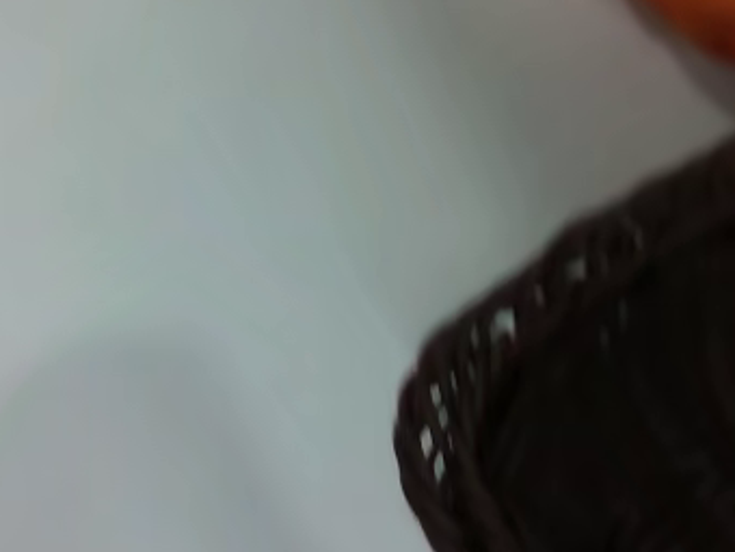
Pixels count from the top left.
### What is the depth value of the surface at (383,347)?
37.2cm.

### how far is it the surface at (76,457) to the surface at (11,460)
1.8cm.

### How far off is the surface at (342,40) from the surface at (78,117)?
8.7cm.

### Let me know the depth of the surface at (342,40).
41.1cm.

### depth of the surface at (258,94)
40.7cm.

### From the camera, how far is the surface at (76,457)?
36.9cm.

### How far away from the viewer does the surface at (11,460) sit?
37.0cm.

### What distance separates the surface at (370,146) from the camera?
39.6cm.

